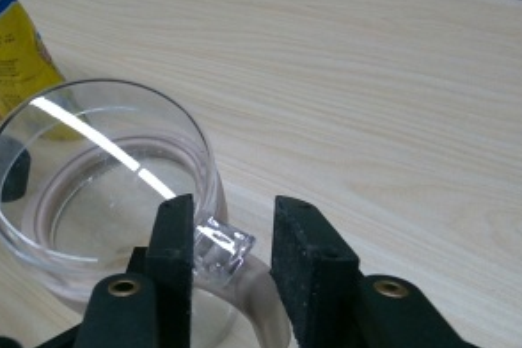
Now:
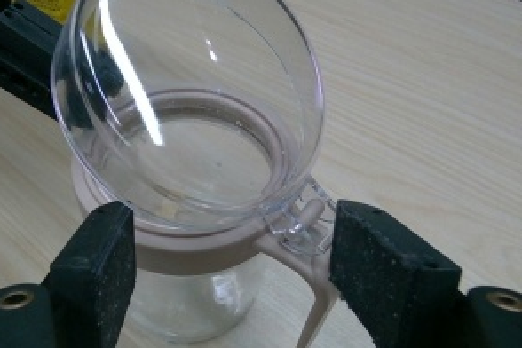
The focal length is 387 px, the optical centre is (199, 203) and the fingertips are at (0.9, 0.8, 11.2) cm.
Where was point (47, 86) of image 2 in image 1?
out of view
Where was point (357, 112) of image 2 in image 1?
[324, 101]
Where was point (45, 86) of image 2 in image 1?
out of view
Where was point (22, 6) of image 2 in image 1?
out of view
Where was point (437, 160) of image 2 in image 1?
[412, 134]
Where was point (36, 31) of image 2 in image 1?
out of view
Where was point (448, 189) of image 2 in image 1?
[425, 162]
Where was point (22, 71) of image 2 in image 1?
out of view
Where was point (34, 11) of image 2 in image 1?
out of view
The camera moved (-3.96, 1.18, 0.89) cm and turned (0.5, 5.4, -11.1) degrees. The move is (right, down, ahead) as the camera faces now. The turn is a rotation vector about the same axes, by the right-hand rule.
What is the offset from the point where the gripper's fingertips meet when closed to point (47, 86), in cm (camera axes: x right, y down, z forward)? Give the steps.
Same point in image 1: out of view, so can't triangulate
Depth by eye ≈ 12.1 cm
Right of the camera = (x - centre x) * depth / focal length = (47 - 199) * 12.1 / 387 = -4.8 cm
Down from the camera = (y - centre y) * depth / focal length = (86 - 203) * 12.1 / 387 = -3.7 cm
From the fingertips = (right, down, depth) - fingertips = (-4.8, -3.7, 12.1) - (0.9, 0.8, 11.2) = (-5.7, -4.5, 0.9) cm
If I closed now, would that point be between the fingertips? no
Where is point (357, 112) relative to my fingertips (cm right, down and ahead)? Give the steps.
Same point in image 1: (324, 101)
Lens distortion: small
Without the rotation = (324, 101) rotated by (-0.5, -5.4, 11.1) degrees = (301, 129)
Disparity in x = 301 - 357 = -56 px
Pixels from centre = 301 - 199 = 102 px
Depth = (focal length * move right - pixels from centre * move ahead) / disparity = (387 * (-3.96) - 102 * 0.89) / (-56) = (-1532.52 - 90.78) / (-56) = -1623.3 / (-56) = 29.0 cm
Right of the camera = (x - centre x) * depth / focal length = (357 - 199) * 29.0 / 387 = 11.8 cm
Down from the camera = (y - centre y) * depth / focal length = (112 - 203) * 29.0 / 387 = -6.8 cm
From the fingertips = (right, down, depth) - fingertips = (11.8, -6.8, 29.0) - (0.9, 0.8, 11.2) = (10.9, -7.6, 17.8) cm
If I closed now, would that point be between the fingertips? no
